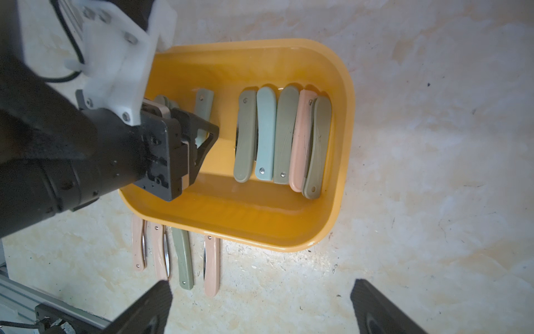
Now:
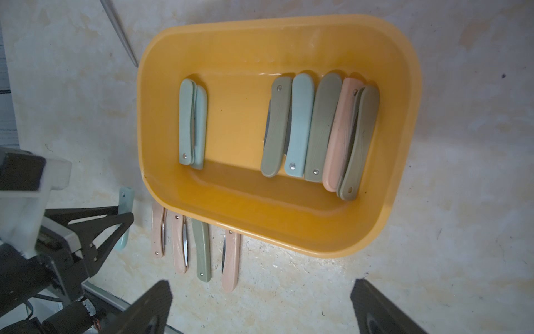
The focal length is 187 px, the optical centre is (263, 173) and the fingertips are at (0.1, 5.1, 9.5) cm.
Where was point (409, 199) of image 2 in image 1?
[365, 194]
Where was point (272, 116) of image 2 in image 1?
[241, 126]
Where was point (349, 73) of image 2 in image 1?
[304, 86]
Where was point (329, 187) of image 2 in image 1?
[295, 187]
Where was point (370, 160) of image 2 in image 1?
[328, 161]
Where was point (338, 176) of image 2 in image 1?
[302, 177]
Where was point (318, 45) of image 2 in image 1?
[276, 63]
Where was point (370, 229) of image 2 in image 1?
[327, 220]
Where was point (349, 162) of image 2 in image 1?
[310, 164]
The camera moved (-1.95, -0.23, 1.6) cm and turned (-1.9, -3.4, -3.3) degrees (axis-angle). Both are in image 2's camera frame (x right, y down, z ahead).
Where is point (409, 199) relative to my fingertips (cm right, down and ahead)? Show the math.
Same point in image 1: (365, 194)
Lens distortion: small
With the camera's turn undone = (365, 194) rotated by (1.9, 3.4, 3.3) degrees = (378, 195)
Shift in x = 378 - 409 = -31 px
Pixels from centre = 378 - 263 = 115 px
Depth = (focal length * move right - pixels from centre * move ahead) / shift = (187 * (-1.95) - 115 * 1.6) / (-31) = (-364.65 - 184) / (-31) = -548.65 / (-31) = 17.7 cm
Right of the camera ≈ 13.8 cm
Down from the camera ≈ 2.3 cm
Offset = (right, down, depth) - fingertips = (13.8, 2.3, 17.7) - (0.1, 5.1, 9.5) = (13.7, -2.8, 8.2) cm
Between the fingers? no
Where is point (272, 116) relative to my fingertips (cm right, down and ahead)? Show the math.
Same point in image 1: (241, 126)
Lens distortion: small
With the camera's turn undone = (241, 126) rotated by (1.9, 3.4, 3.3) degrees = (255, 119)
Shift in x = 255 - 272 = -17 px
Pixels from centre = 255 - 263 = -8 px
Depth = (focal length * move right - pixels from centre * move ahead) / shift = (187 * (-1.95) - (-8) * 1.6) / (-17) = (-364.65 - (-12.8)) / (-17) = -351.85 / (-17) = 20.7 cm
Right of the camera ≈ 1.0 cm
Down from the camera ≈ -5.8 cm
Offset = (right, down, depth) - fingertips = (1.0, -5.8, 20.7) - (0.1, 5.1, 9.5) = (0.9, -10.9, 11.2) cm
Between the fingers? no
